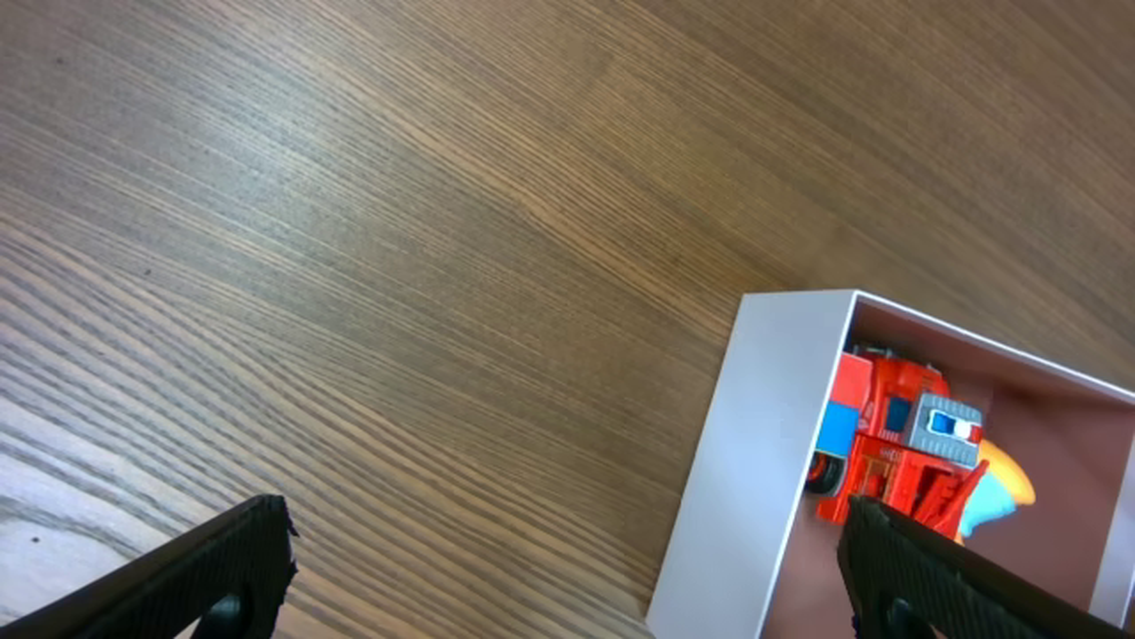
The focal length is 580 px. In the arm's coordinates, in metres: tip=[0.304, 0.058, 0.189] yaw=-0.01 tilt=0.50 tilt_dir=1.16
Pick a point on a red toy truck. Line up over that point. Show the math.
Red toy truck: pixel (900, 433)
Where the gripper would land: (483, 385)
Gap right in the picture ≈ 0.202 m
Gap up in the picture ≈ -0.020 m
Picture right, in the arm's axes = (cos(yaw), sin(yaw)) = (cos(-0.01), sin(-0.01)) = (1.000, -0.010)
Picture up, in the arm's axes = (-sin(yaw), cos(yaw)) = (0.010, 1.000)
Move = gap right × picture right + gap up × picture up = 0.202 × (1.000, -0.010) + (-0.020) × (0.010, 1.000) = (0.202, -0.022) m
New position = tip + move = (0.304, 0.058) + (0.202, -0.022) = (0.506, 0.036) m
Length of the move = √(0.202² + (-0.022)²) = 0.203 m
Lined up already (within 0.02 m)? 0.203 ≥ 0.02, so no
